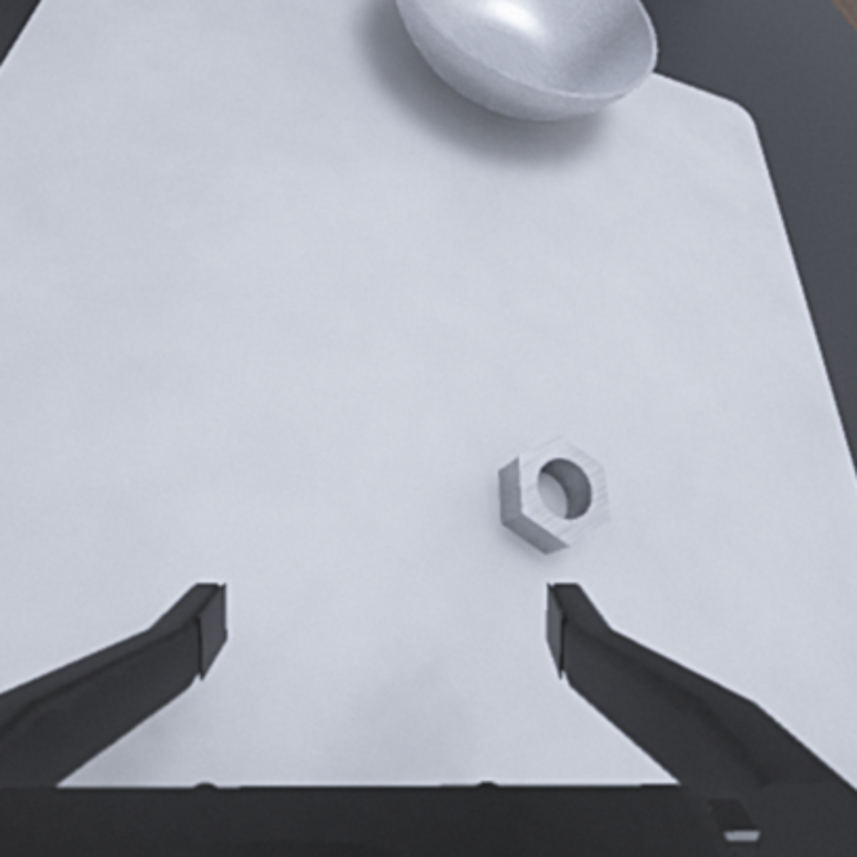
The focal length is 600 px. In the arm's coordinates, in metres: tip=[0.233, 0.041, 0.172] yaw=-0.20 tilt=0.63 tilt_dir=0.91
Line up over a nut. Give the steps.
Nut: pixel (575, 486)
Going straight down, the gripper lands at: (331, 628)
Error right in the picture ~ 0.096 m
Error up in the picture ~ 0.054 m
Picture right, in the arm's axes = (cos(yaw), sin(yaw)) = (cos(-0.20), sin(-0.20)) = (0.980, -0.199)
Picture up, in the arm's axes = (-sin(yaw), cos(yaw)) = (0.199, 0.980)
Move = error right * picture right + error up * picture up = 0.096 * (0.980, -0.199) + 0.054 * (0.199, 0.980) = (0.105, 0.034) m
Goal = tip + move = (0.233, 0.041) + (0.105, 0.034) = (0.338, 0.075) m
Distance to move = sqrt(0.105**2 + 0.034**2) = 0.110 m
Lined up to begin with (within 0.02 m)? 0.110 >= 0.02, so no
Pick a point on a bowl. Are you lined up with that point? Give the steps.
Bowl: pixel (516, 9)
Going straight down, the gripper lands at: (331, 628)
Error right in the picture ~ 0.091 m
Error up in the picture ~ 0.371 m
Picture right, in the arm's axes = (cos(yaw), sin(yaw)) = (cos(-0.20), sin(-0.20)) = (0.980, -0.199)
Picture up, in the arm's axes = (-sin(yaw), cos(yaw)) = (0.199, 0.980)
Move = error right * picture right + error up * picture up = 0.091 * (0.980, -0.199) + 0.371 * (0.199, 0.980) = (0.163, 0.345) m
Goal = tip + move = (0.233, 0.041) + (0.163, 0.345) = (0.396, 0.386) m
Distance to move = sqrt(0.163**2 + 0.345**2) = 0.382 m
Lined up (within 0.02 m)? 0.382 >= 0.02, so no
